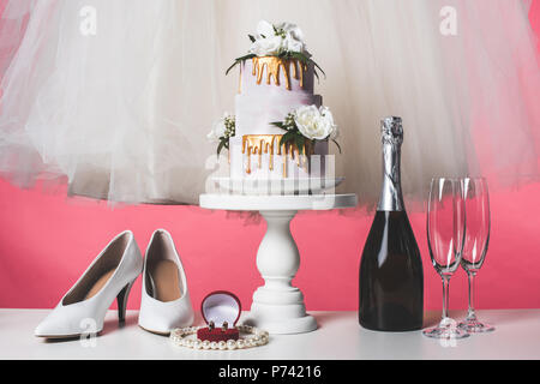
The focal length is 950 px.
the champagne bottle at 390,251 longest dimension (m)	0.31
required jaw opening for the champagne bottle at 390,251 (m)	0.08
the empty champagne flute at 445,244 measured length (m)	0.22
the white high heel shoe at 96,291 est. width (m)	0.09
distance camera to the empty champagne flute at 445,244 (m)	1.33
width across the white cake stand at 279,256 (m)	0.22
the pearl necklace at 221,345 long side (m)	0.13
